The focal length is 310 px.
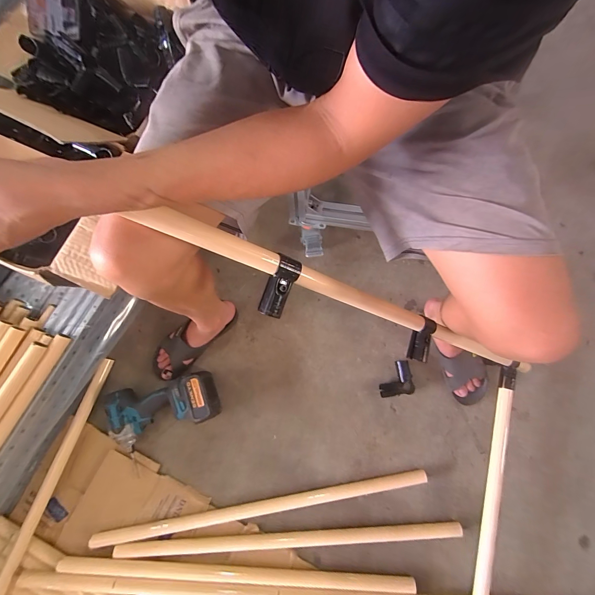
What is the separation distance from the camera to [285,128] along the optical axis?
267 millimetres

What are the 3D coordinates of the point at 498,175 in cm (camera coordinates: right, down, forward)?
(20.9, -12.7, 31.9)

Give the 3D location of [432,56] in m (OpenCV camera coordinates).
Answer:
(0.086, -0.153, 0.194)

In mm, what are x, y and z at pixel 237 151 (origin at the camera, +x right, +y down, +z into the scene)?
(-51, -125, 262)

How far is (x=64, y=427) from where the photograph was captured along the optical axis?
741mm

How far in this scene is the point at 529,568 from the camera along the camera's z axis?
668mm

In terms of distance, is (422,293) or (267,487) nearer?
(267,487)

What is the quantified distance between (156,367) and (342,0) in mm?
794

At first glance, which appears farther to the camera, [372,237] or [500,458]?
[372,237]

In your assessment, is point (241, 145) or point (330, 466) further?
point (330, 466)

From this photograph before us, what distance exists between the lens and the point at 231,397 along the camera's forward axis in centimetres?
77.6

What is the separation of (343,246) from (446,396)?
0.464m

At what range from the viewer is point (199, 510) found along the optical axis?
709 mm

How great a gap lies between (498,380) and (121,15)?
3.918 feet

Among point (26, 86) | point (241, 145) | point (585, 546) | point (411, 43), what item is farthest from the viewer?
point (585, 546)

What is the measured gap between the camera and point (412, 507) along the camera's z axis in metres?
0.694

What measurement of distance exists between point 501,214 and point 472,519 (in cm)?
70.3

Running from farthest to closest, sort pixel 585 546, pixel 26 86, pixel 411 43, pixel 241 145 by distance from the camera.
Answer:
1. pixel 585 546
2. pixel 26 86
3. pixel 241 145
4. pixel 411 43

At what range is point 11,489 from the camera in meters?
0.690

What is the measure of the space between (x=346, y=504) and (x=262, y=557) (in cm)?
21.6

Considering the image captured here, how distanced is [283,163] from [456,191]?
20.0 cm

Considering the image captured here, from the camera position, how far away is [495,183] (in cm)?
32.0

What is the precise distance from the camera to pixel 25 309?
0.694 m
